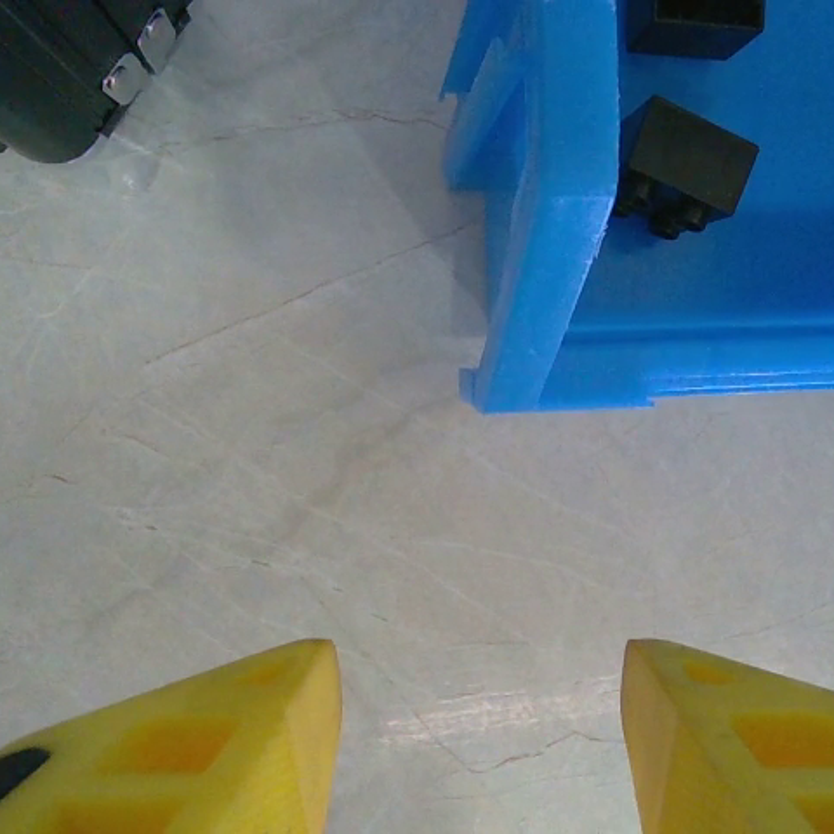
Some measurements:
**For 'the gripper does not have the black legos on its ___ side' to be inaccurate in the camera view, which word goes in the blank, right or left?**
right

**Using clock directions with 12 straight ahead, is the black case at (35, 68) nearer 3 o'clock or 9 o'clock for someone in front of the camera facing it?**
3 o'clock

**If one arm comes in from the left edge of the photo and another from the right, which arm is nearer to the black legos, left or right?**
right

